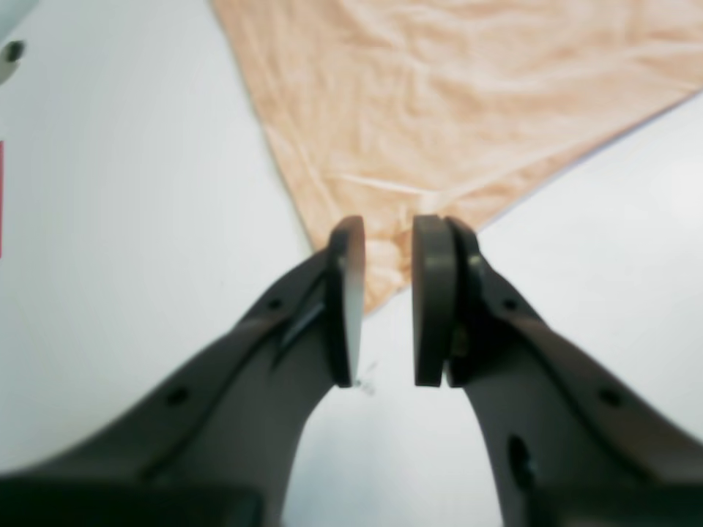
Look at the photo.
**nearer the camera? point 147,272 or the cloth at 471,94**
cloth at 471,94

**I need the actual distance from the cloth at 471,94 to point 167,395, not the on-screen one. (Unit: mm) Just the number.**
222

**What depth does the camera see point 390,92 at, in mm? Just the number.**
253

